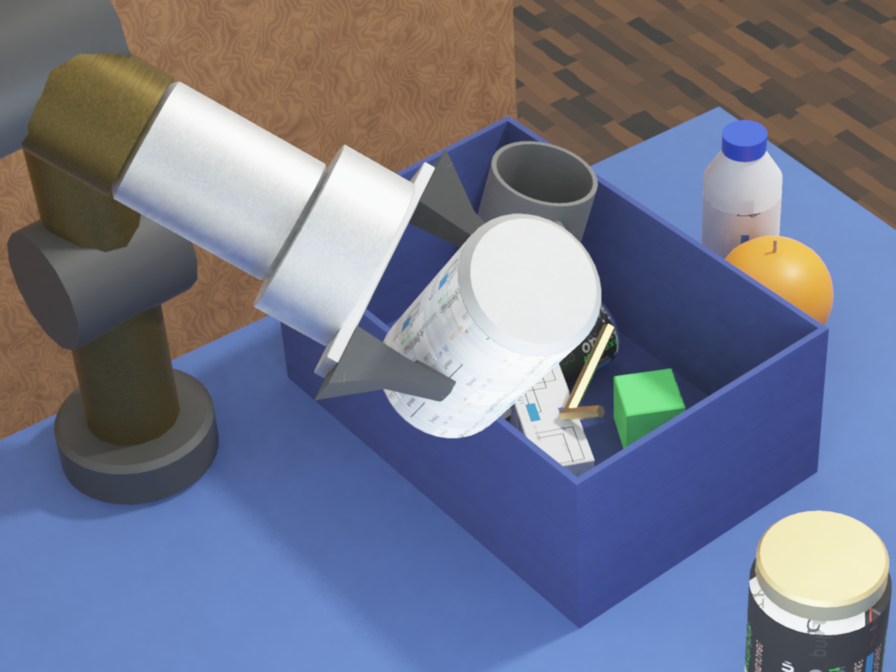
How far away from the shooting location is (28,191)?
5.695 feet

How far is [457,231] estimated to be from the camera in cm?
100.6

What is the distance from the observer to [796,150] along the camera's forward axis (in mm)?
2892

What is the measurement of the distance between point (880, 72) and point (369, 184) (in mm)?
2173

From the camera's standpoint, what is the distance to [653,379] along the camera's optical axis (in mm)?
1407

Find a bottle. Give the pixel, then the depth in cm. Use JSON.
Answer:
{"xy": [741, 190], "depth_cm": 147.4}

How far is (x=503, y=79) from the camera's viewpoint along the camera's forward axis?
6.481 feet

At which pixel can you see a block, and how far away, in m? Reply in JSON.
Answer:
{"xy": [644, 403], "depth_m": 1.390}

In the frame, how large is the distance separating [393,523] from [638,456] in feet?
0.647

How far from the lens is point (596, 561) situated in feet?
4.196

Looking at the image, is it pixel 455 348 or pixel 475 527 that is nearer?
pixel 455 348

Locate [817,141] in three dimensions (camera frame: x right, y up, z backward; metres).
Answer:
(0.489, 0.257, -2.905)

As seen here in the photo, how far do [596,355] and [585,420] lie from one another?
0.060 metres

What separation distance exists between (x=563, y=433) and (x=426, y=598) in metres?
0.135

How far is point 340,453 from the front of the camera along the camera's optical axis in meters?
1.429

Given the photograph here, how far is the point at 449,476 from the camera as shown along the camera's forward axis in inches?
53.34

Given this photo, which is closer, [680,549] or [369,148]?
[680,549]

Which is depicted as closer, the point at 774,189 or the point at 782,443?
the point at 782,443

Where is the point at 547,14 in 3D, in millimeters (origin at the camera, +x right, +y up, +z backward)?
(144, 464, -3172)
